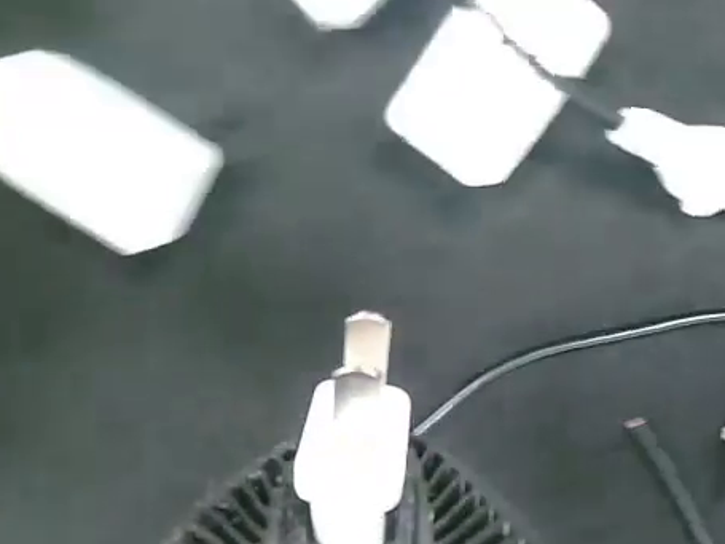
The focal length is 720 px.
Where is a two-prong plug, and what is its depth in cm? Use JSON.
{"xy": [356, 445], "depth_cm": 11.1}
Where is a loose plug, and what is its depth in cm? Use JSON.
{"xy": [697, 160], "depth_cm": 19.1}
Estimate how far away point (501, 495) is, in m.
0.247
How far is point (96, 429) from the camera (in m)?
0.232
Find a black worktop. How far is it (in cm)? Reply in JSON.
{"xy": [177, 356], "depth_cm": 22.4}
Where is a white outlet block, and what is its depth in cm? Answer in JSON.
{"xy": [93, 147], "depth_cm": 18.0}
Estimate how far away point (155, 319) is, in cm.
21.9
